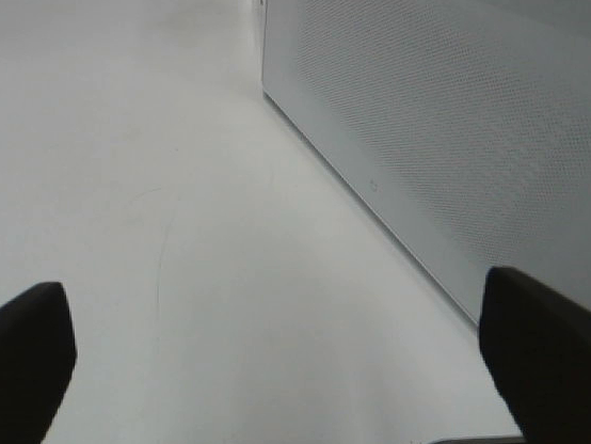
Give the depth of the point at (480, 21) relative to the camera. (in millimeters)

Approx. 290 millimeters

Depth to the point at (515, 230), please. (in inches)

Approx. 12.9 inches

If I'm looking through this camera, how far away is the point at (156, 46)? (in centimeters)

Approx. 60.2 centimeters

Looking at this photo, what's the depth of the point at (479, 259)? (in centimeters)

Approx. 37.0 centimeters

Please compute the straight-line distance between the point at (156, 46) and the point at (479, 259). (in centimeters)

Approx. 43.6 centimeters

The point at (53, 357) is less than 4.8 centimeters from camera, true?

Nope

